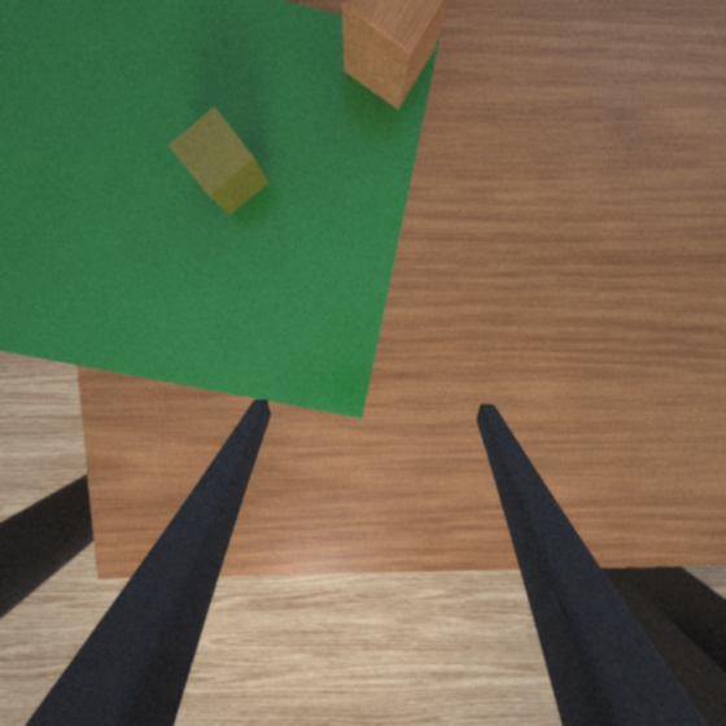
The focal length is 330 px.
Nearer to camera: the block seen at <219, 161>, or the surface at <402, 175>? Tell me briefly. The block seen at <219, 161>, by the look of it.
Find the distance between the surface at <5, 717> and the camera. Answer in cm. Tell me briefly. 115.3 cm from the camera.
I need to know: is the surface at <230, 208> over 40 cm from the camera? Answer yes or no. No
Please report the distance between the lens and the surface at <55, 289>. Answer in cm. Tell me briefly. The camera is 30.4 cm from the surface at <55, 289>.
